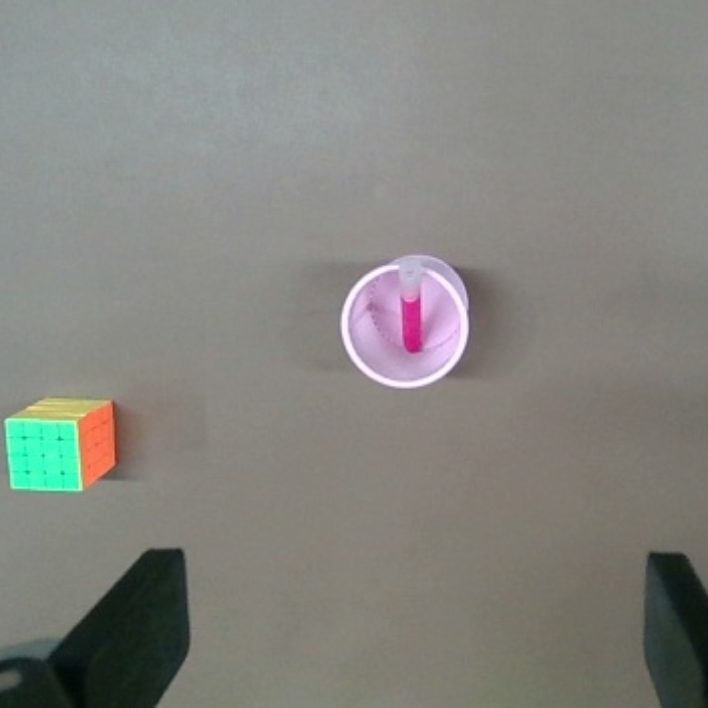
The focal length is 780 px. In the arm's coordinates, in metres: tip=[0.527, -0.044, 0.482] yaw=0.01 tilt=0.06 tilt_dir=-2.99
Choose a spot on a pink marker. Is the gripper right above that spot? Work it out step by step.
Pink marker: at (409, 272)
Spot straight below the gripper: (488, 324)
Gap right in the image: about -0.055 m
Gap up in the image: about 0.048 m
Image right, in the arm's axes = (cos(yaw), sin(yaw)) = (cos(0.01), sin(0.01)) = (1.000, 0.010)
Image up, in the arm's axes = (-sin(yaw), cos(yaw)) = (-0.010, 1.000)
Move = gap right * image right + gap up * image up = -0.055 * (1.000, 0.010) + 0.048 * (-0.010, 1.000) = (-0.055, 0.047) m
New position = tip + move = (0.527, -0.044) + (-0.055, 0.047) = (0.472, 0.003) m
Length of the move = sqrt((-0.055)^2 + 0.047^2) = 0.072 m
Lined up (within 0.02 m)? 0.072 >= 0.02, so no
